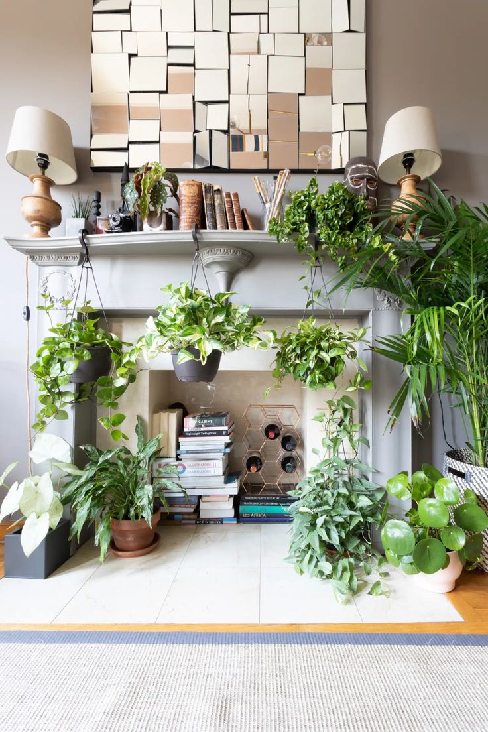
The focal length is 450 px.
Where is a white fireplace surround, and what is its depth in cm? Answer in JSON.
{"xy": [251, 284], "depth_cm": 165.4}
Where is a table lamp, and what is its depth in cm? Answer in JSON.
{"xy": [408, 158], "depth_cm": 165.5}
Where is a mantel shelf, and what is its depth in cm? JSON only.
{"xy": [147, 246], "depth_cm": 159.0}
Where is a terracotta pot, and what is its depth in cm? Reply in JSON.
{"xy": [439, 576], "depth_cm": 136.1}
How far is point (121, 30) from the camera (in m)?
1.820
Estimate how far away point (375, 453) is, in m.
1.615
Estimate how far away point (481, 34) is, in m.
1.830
